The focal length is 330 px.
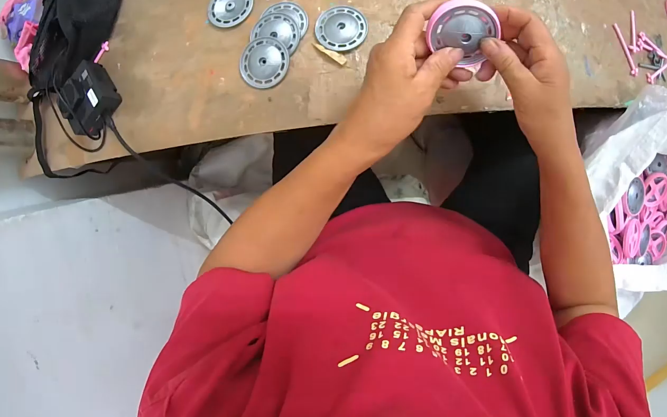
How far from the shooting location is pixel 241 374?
0.588 feet

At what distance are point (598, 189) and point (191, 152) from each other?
42.44 inches

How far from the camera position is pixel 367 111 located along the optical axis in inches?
9.43

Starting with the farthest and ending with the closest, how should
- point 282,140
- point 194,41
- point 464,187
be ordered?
point 464,187 > point 282,140 > point 194,41

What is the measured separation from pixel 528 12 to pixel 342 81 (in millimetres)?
204

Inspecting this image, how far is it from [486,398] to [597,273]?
0.193 metres

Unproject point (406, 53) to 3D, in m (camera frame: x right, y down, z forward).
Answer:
(0.052, -0.113, 0.215)

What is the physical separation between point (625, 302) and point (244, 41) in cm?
68.2

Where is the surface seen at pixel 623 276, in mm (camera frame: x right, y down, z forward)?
(405, 113, 317)

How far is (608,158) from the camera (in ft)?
0.887

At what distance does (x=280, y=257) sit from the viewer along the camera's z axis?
11.55 inches

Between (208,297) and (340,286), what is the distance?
116 millimetres

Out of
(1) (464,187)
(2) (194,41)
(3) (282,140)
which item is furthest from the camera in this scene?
(1) (464,187)

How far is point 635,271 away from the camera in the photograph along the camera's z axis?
0.310 m

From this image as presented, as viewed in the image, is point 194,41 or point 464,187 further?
point 464,187

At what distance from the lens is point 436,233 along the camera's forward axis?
37.4cm

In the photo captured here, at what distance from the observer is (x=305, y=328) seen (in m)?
0.221

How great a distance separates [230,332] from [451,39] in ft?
0.937

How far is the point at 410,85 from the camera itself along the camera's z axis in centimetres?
22.0

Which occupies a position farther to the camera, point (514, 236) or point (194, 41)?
point (514, 236)

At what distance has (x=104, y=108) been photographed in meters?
0.329

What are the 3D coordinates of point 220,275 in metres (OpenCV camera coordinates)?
(-0.106, 0.064, 0.288)
